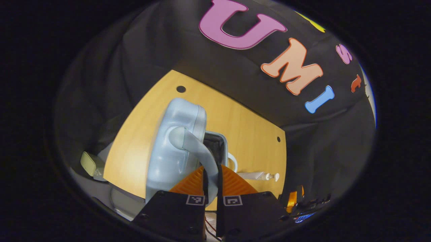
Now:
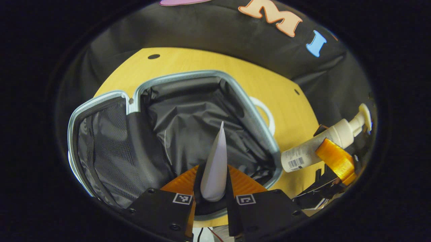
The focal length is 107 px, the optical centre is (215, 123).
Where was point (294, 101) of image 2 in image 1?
[270, 148]
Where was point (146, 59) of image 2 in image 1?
[175, 90]
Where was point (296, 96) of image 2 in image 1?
[276, 143]
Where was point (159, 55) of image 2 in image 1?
[185, 88]
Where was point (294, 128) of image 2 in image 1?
[258, 167]
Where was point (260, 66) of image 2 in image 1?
[257, 113]
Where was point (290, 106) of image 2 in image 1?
[264, 150]
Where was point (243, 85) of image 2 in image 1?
[234, 132]
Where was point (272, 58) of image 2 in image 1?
[270, 110]
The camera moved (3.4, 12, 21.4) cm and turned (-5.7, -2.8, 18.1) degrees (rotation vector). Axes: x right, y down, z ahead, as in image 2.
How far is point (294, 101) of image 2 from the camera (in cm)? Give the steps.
In image 1: (270, 148)
Lens distortion: too large to triangulate
Estimated depth ≈ 46.3 cm
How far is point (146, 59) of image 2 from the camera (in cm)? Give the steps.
In image 1: (175, 90)
Lens distortion: too large to triangulate
Estimated depth ≈ 29.9 cm
